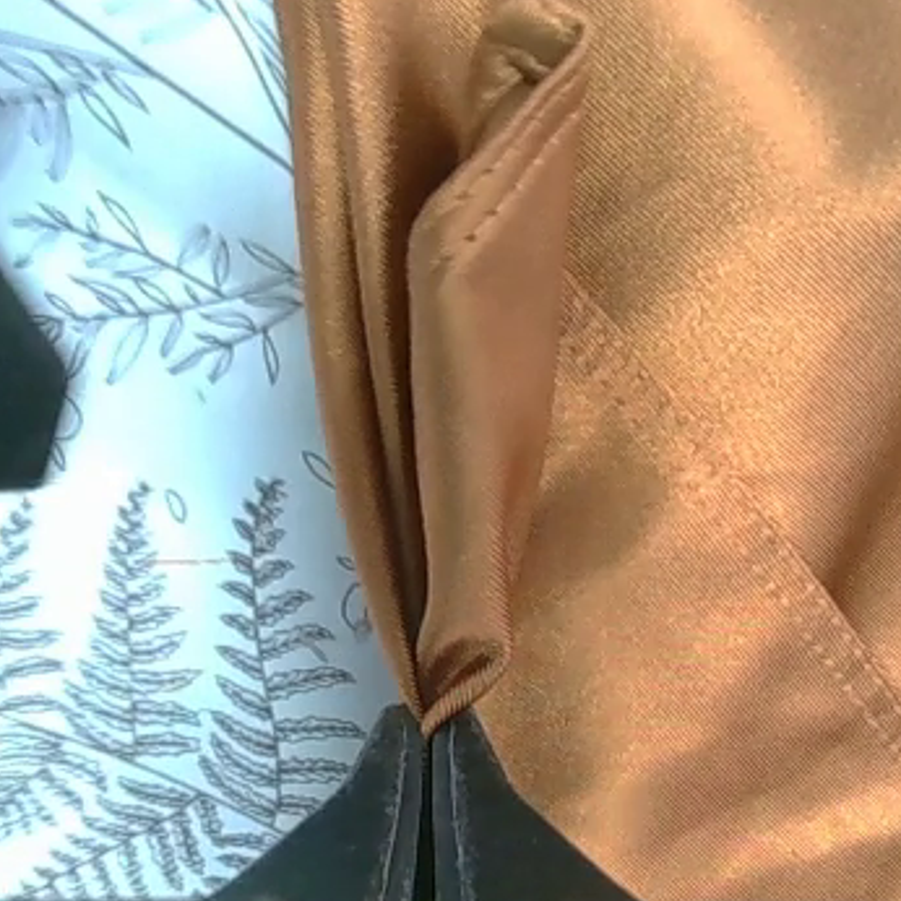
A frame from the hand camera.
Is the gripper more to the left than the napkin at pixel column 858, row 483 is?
Yep
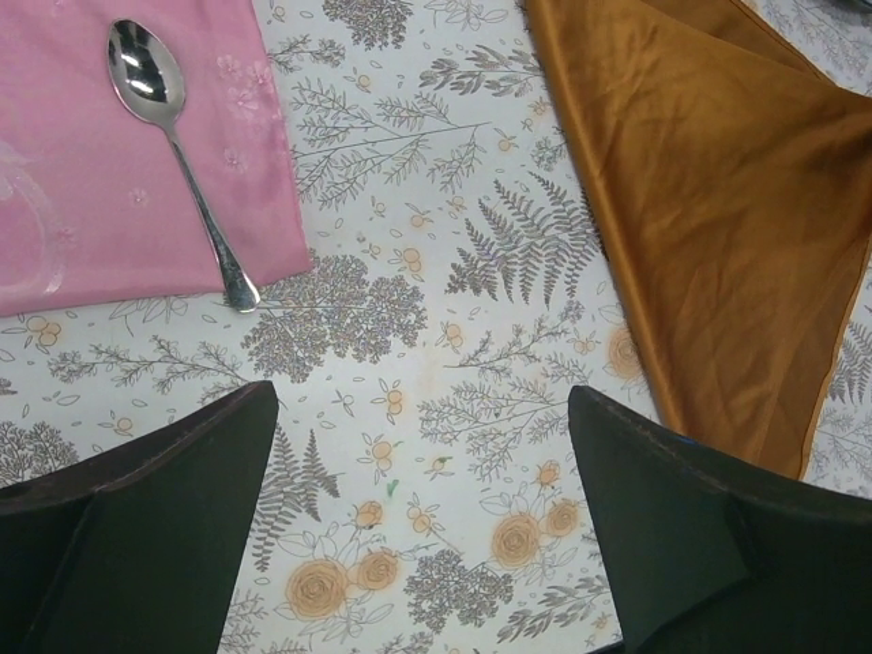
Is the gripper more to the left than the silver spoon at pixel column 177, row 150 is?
Nope
